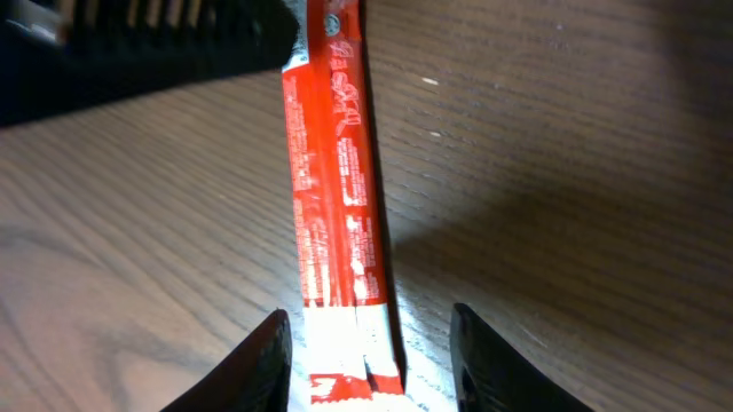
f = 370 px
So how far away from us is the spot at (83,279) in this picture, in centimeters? 18.4
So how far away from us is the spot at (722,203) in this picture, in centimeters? 9.7
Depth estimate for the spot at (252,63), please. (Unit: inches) 4.1
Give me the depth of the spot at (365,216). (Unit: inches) 4.8
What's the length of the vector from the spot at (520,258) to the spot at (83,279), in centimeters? 20.2
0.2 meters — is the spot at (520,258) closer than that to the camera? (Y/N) Y
